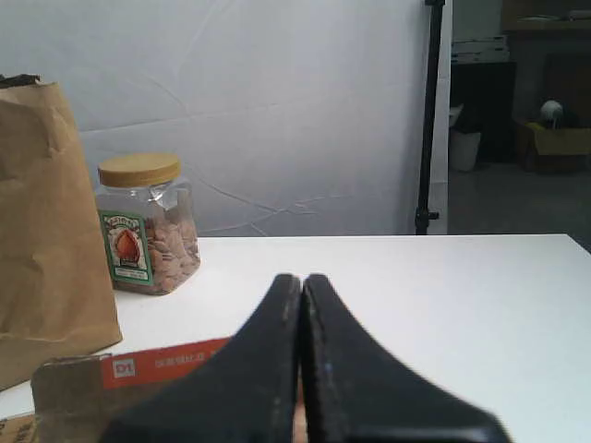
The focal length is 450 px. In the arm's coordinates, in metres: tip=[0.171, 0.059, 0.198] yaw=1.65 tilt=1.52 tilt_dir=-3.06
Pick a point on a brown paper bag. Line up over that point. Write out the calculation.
Brown paper bag: pixel (46, 232)
Going straight down, the gripper lands: below the picture
Offset right in the picture: about -0.207 m
Offset up in the picture: about 0.246 m
Picture right, in the arm's axes = (cos(yaw), sin(yaw)) = (cos(1.65), sin(1.65)) = (-0.079, 0.997)
Picture up, in the arm's axes = (-sin(yaw), cos(yaw)) = (-0.997, -0.079)
Move = offset right * picture right + offset up * picture up = -0.207 * (-0.079, 0.997) + 0.246 * (-0.997, -0.079) = (-0.229, -0.226) m
New position = tip + move = (0.171, 0.059) + (-0.229, -0.226) = (-0.058, -0.167) m
Distance to move = sqrt((-0.229)^2 + (-0.226)^2) = 0.322 m
Lined up to begin with (within 0.02 m)? 0.322 >= 0.02, so no
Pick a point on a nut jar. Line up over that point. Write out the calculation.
Nut jar: pixel (146, 224)
Going straight down, the gripper lands: below the picture
Offset right in the picture: about -0.171 m
Offset up in the picture: about 0.375 m
Picture right, in the arm's axes = (cos(yaw), sin(yaw)) = (cos(1.65), sin(1.65)) = (-0.079, 0.997)
Picture up, in the arm's axes = (-sin(yaw), cos(yaw)) = (-0.997, -0.079)
Move = offset right * picture right + offset up * picture up = -0.171 * (-0.079, 0.997) + 0.375 * (-0.997, -0.079) = (-0.360, -0.200) m
New position = tip + move = (0.171, 0.059) + (-0.360, -0.200) = (-0.189, -0.141) m
Distance to move = sqrt((-0.360)^2 + (-0.200)^2) = 0.412 m
Lined up to begin with (within 0.02 m)? 0.412 >= 0.02, so no
